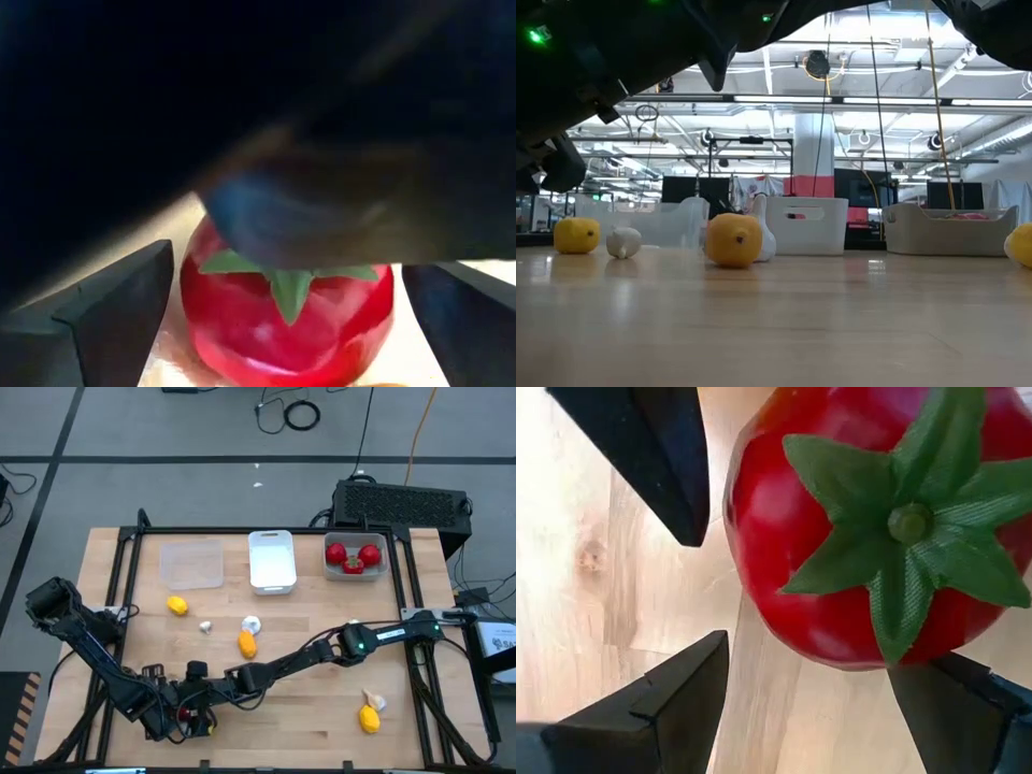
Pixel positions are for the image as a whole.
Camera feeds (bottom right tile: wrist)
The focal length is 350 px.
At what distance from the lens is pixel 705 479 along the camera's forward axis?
0.091 m

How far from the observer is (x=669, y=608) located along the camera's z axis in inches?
4.91

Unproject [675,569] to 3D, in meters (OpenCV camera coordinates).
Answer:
(-0.034, -0.003, 0.121)

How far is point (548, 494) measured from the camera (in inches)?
4.58

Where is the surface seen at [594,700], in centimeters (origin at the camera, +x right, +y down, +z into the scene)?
(-7.0, 4.6, 13.6)

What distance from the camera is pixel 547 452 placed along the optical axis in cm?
11.3

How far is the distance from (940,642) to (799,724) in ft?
0.270

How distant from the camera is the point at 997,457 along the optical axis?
62mm

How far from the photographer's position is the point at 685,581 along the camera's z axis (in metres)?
0.122

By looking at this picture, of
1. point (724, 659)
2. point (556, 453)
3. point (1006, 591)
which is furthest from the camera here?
point (556, 453)

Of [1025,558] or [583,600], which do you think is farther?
[583,600]

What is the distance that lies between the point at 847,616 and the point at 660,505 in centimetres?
5.0

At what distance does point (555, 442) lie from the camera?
112 mm

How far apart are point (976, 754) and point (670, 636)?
0.100m

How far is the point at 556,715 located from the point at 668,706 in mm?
108

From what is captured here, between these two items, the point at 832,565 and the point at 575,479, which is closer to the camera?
the point at 832,565

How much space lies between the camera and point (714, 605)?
12.4cm
